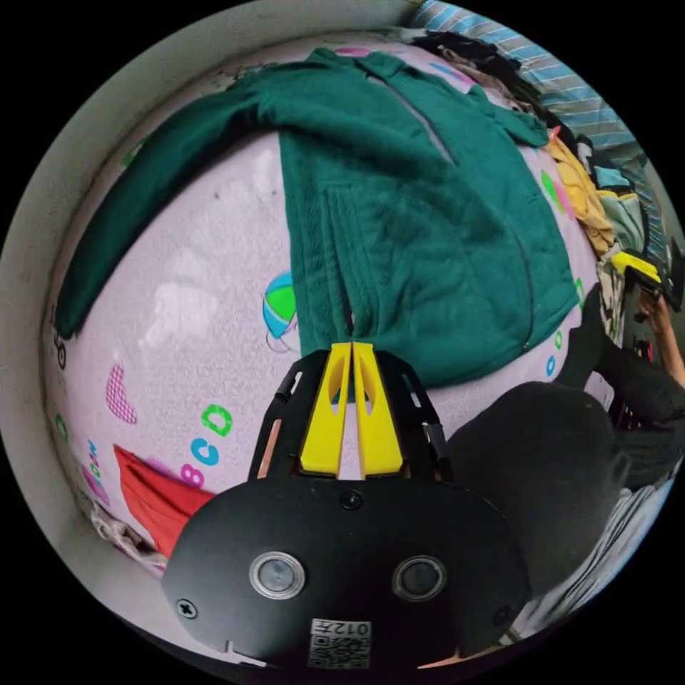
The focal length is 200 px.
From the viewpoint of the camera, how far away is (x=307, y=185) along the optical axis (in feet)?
0.696

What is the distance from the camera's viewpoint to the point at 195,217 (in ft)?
0.682

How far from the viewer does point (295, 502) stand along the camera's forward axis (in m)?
0.045

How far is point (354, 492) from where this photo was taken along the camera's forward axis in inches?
1.92

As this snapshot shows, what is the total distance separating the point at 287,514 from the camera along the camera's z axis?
4.2 centimetres

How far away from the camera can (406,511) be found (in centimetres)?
4.3

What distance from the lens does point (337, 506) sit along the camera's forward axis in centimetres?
4.5
